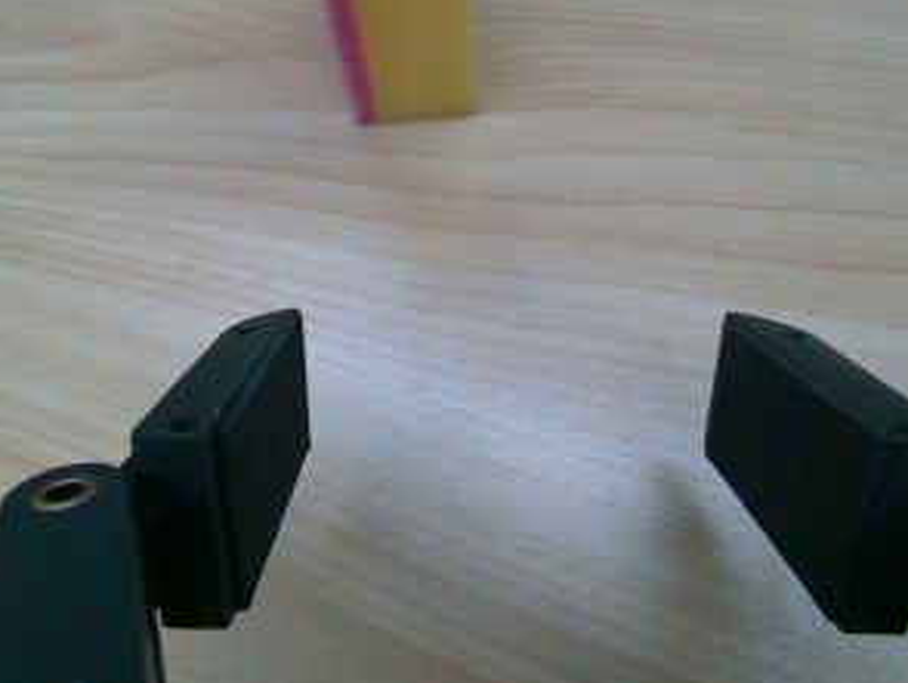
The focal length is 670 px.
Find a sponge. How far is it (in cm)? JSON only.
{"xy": [396, 1], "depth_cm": 14.0}
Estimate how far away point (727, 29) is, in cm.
18.1
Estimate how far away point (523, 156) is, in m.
0.160
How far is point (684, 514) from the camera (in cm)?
11.3
